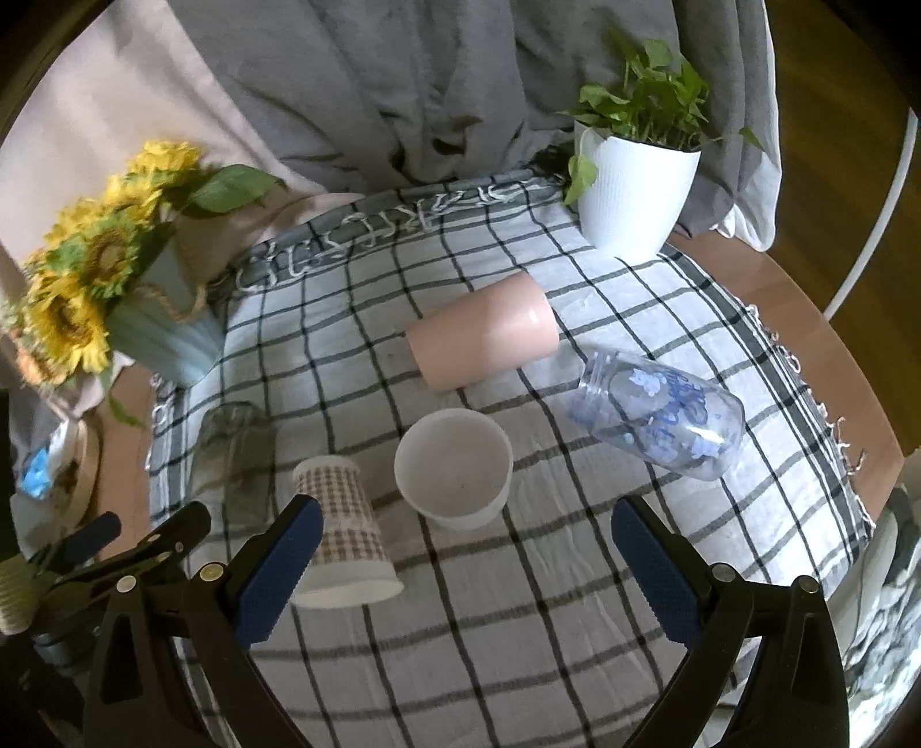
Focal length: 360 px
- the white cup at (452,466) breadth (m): 0.067
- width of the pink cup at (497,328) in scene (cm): 6.5
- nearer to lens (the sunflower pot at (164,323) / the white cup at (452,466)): white cup
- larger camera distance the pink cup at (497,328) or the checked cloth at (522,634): pink cup
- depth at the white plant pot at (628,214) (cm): 30.8
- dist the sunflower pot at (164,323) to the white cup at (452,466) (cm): 32.4
